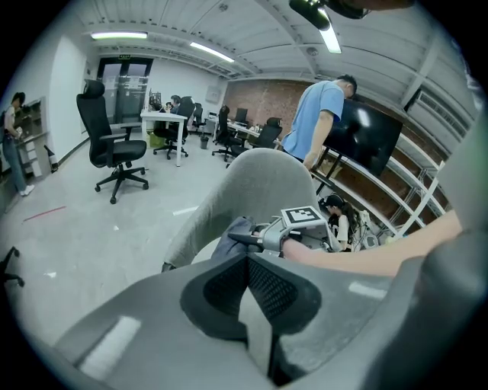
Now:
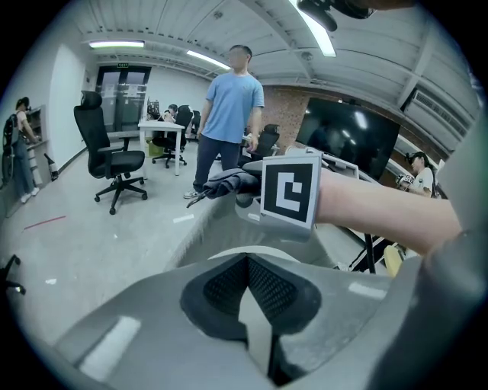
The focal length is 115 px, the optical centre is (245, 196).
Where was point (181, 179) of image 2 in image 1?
[182, 170]
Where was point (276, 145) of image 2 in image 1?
[278, 139]
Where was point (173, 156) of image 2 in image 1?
[174, 147]
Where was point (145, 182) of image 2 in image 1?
[146, 172]
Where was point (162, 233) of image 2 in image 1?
[163, 222]
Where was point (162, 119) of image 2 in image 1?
[164, 110]
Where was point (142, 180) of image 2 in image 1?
[143, 170]
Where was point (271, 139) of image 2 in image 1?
[274, 132]
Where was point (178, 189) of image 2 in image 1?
[179, 180]
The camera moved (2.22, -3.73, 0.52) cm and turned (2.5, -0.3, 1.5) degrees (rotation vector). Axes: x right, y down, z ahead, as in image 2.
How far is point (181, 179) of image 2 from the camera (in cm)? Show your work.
Match in image 1: (182, 170)
Lens distortion: too large to triangulate
Depth ≈ 154.9 cm
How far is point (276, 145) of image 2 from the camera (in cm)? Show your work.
Match in image 1: (278, 139)
Lens distortion: small
Corrected for the turn = (278, 139) rotated by (-2.5, 0.3, -1.5) degrees = (277, 144)
Shift in x = 277 - 276 = 1 px, too small to triangulate
Depth ≈ 280.8 cm
